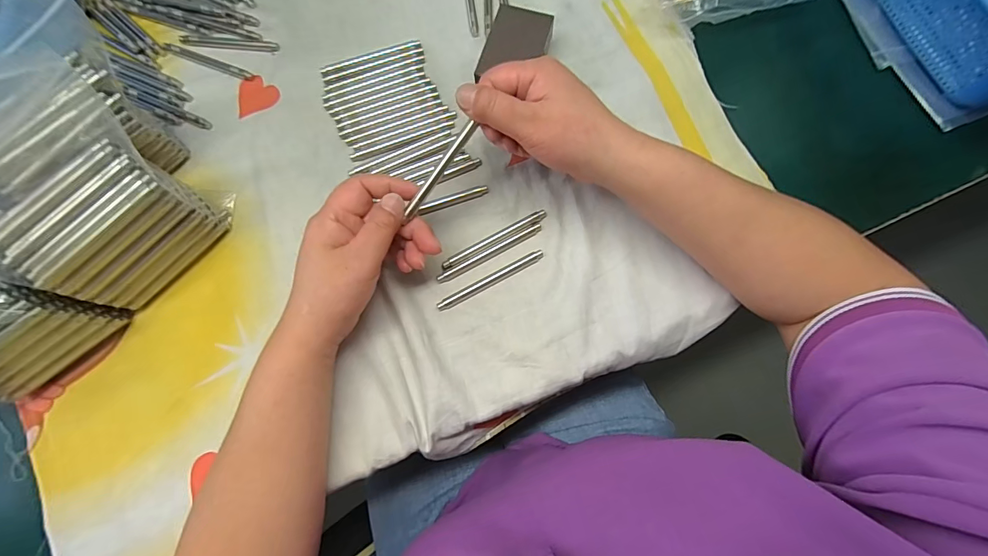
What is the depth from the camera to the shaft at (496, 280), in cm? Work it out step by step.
Opposite edges: (437, 308), (543, 252)
Real size across the line of sight ~ 9.7 cm
Size in the image = sqrt((543 - 437)**2 + (308 - 252)**2) = 120 px
Focal length ~ 420 px
Distance from the camera = focal length * real size / size in the image = 420 * 9.7 / 120 = 33.9 cm
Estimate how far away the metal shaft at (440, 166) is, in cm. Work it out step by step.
Opposite edges: (474, 121), (404, 220)
Real size across the line of sight ~ 8.3 cm
Size in the image = sqrt((474 - 404)**2 + (220 - 121)**2) = 121 px
Distance from the camera = focal length * real size / size in the image = 420 * 8.3 / 121 = 28.8 cm
